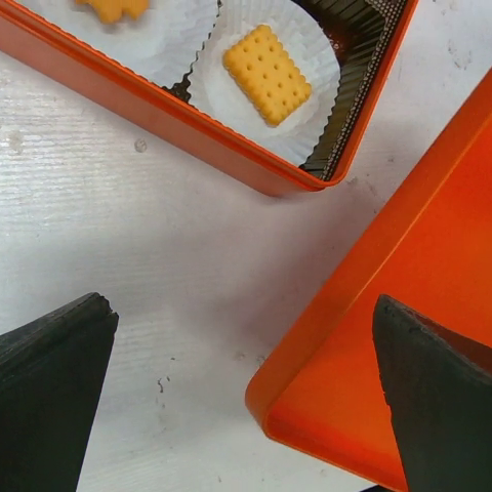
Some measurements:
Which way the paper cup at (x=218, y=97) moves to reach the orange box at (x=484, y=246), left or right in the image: right.
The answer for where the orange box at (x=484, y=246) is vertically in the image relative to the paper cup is down.
